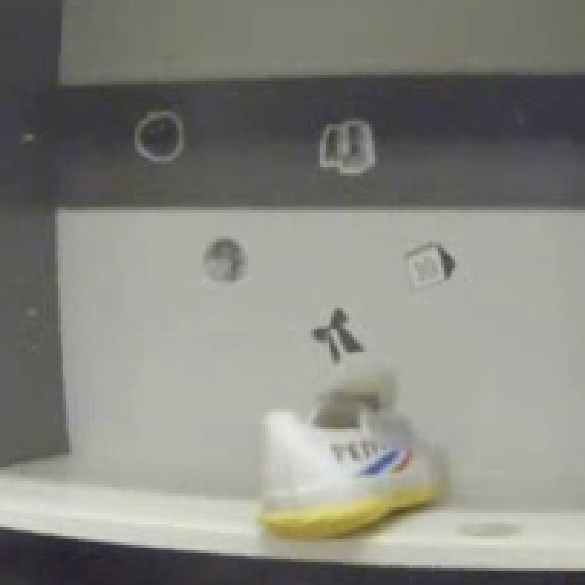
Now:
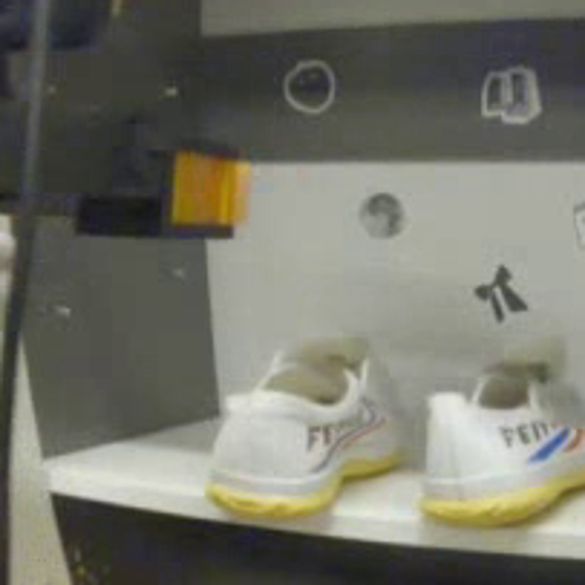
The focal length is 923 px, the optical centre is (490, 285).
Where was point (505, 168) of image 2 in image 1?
[341, 216]
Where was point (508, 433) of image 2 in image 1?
[339, 450]
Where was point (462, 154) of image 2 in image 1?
[301, 202]
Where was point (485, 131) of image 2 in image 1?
[323, 180]
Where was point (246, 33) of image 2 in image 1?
[101, 83]
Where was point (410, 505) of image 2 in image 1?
[250, 521]
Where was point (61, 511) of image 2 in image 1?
out of view
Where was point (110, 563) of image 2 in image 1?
out of view
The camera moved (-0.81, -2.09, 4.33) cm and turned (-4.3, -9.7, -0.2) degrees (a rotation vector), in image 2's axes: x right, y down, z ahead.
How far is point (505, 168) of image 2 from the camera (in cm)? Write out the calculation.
Same point in image 1: (341, 216)
Lens distortion: too large to triangulate
Depth by eye ≈ 68.8 cm
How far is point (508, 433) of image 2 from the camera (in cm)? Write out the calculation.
Same point in image 1: (339, 450)
Lens distortion: too large to triangulate
Depth by eye ≈ 47.8 cm
